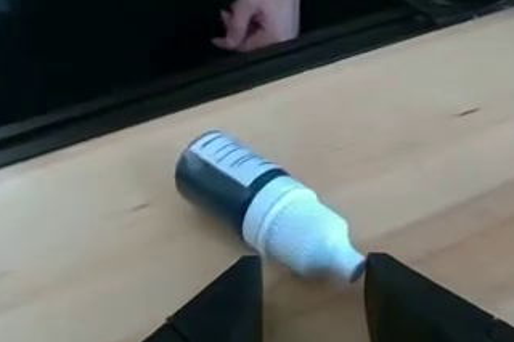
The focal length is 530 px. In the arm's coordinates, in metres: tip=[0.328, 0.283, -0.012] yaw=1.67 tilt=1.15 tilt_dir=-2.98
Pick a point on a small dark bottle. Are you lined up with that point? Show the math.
Small dark bottle: pixel (264, 206)
Going straight down, the gripper lands at: (326, 286)
Error right in the image ≈ -0.010 m
Error up in the image ≈ 0.010 m
Image right, in the arm's axes = (cos(yaw), sin(yaw)) = (cos(1.67), sin(1.67)) = (-0.099, 0.995)
Image up, in the arm's axes = (-sin(yaw), cos(yaw)) = (-0.995, -0.099)
Move = error right × image right + error up × image up = -0.010 × (-0.099, 0.995) + 0.010 × (-0.995, -0.099) = (-0.009, -0.011) m
New position = tip + move = (0.328, 0.283) + (-0.009, -0.011) = (0.319, 0.272) m
Distance to move = √((-0.009)² + (-0.011)²) = 0.014 m
Lined up (within 0.02 m)? 0.014 < 0.02, so yes
